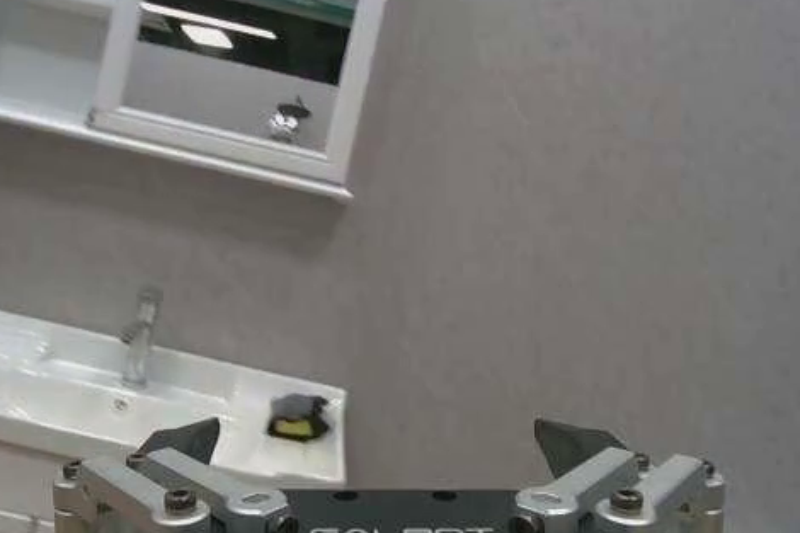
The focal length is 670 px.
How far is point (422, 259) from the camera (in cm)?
132.0
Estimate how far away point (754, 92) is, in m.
1.301
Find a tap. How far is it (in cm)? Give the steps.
Location: (137, 334)
Edges: (128, 387), (147, 287)
Size in the image = sqrt((147 - 128)^2 + (387 - 287)^2) = 102 px
Physical size ≈ 19.5 cm
Distance from the camera = focal length * physical size / size in the image = 670 * 19.5 / 102 = 128.1 cm
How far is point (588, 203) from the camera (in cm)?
131.4
